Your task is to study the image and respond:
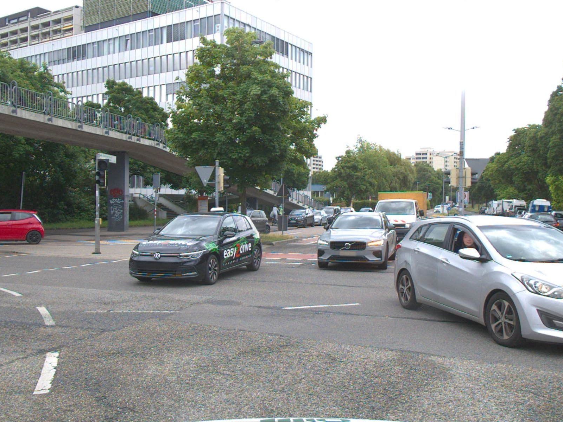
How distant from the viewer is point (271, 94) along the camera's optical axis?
23.2 metres

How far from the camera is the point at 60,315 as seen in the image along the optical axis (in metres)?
8.17

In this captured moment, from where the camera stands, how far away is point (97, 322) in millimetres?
7675

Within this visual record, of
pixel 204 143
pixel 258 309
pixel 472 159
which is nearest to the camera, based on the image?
pixel 258 309

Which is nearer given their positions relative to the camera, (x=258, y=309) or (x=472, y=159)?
(x=258, y=309)

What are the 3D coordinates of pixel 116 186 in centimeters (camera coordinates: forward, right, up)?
(3421, -994, 142)

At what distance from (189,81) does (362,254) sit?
13.3 metres

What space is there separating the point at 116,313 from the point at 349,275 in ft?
21.2

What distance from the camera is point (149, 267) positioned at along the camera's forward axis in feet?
38.4

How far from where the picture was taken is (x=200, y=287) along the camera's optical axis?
11471mm

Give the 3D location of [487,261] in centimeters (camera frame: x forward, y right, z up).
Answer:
(721, 260, -61)

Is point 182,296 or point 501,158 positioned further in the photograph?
point 501,158

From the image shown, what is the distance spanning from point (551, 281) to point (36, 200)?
38.5m

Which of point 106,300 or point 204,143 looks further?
point 204,143

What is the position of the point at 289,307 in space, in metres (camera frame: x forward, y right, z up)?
(9.15, 0.13, -1.48)

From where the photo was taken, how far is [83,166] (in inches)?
1617

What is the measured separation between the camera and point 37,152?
118 ft

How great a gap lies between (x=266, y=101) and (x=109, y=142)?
12675mm

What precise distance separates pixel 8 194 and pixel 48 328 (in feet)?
119

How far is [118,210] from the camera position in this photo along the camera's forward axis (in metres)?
34.2

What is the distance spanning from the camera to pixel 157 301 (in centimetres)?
961

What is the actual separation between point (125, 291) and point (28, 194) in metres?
32.2

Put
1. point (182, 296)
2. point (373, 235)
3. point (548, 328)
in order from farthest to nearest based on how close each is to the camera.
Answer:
point (373, 235) > point (182, 296) > point (548, 328)
